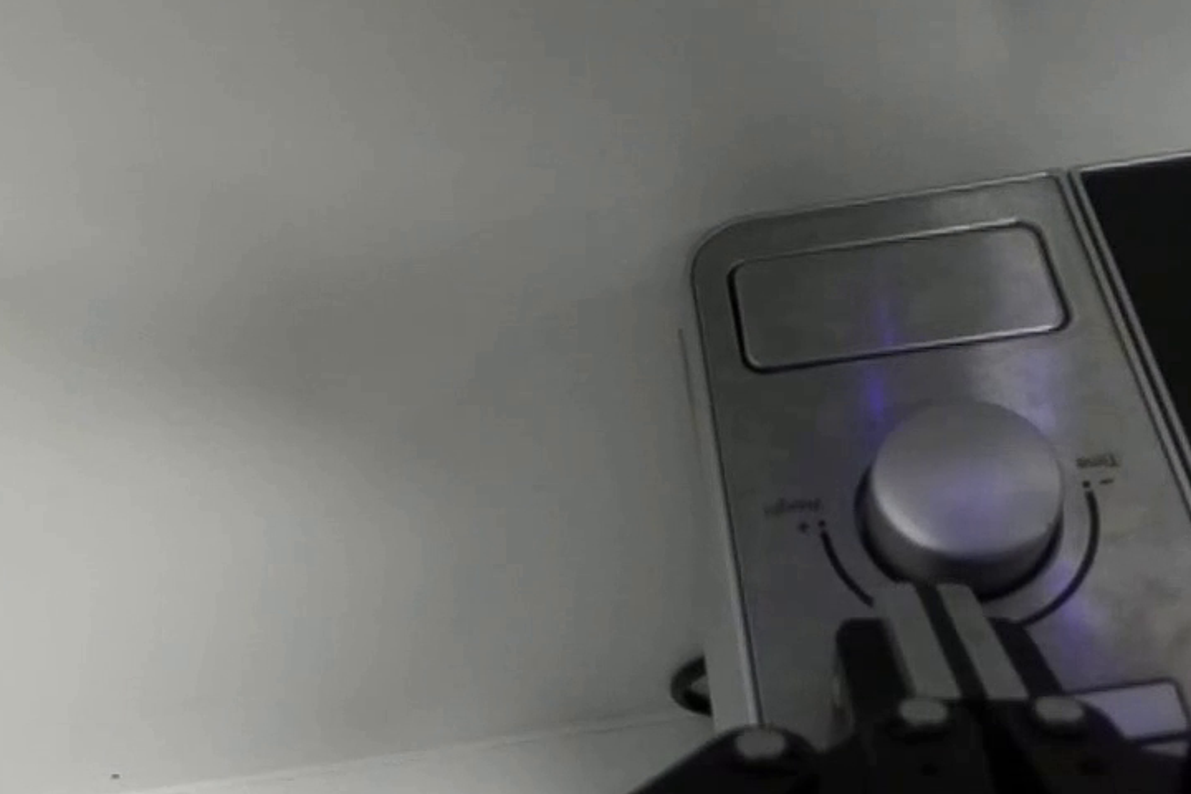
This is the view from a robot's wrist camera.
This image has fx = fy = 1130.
Prompt: Which side of the round knob would you tap to send it away from the middle of the picture, right or left?
Response: left

Prompt: Of right or left, which half of the picture lacks the round knob?
Response: left

Prompt: If the image centre were the origin and the x-axis pointed left, would the rectangular button at (905, 295)'s x value be negative or positive?
Response: negative

Prompt: Viewed upside down, would the rectangular button at (905, 295) look higher in the photo than the round knob?
Response: no

